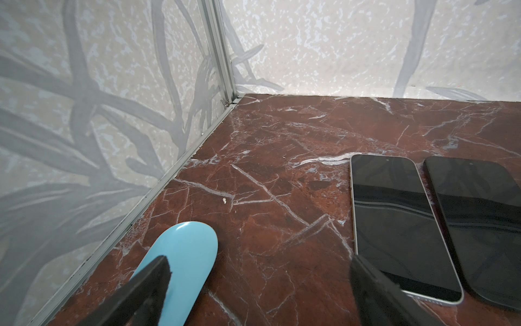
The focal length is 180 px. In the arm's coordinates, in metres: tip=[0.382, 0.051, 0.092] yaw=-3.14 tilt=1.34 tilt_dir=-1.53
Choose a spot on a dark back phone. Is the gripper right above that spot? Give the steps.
Dark back phone: at (399, 239)
Going straight down, the gripper lands at: (272, 314)
Offset right in the image ≈ 0.120 m
Offset up in the image ≈ 0.046 m
Image right, in the arm's axes = (cos(yaw), sin(yaw)) = (cos(-3.14), sin(-3.14)) = (-1.000, -0.002)
Image up, in the arm's axes = (-sin(yaw), cos(yaw)) = (0.002, -1.000)
Move = offset right · image right + offset up · image up = 0.120 · (-1.000, -0.002) + 0.046 · (0.002, -1.000) = (-0.120, -0.046) m
Target = tip + move = (0.382, 0.051) + (-0.120, -0.046) = (0.262, 0.005) m
Length of the move = √((-0.120)² + (-0.046)²) = 0.129 m
Lined up (within 0.02 m)? 0.129 ≥ 0.02, so no
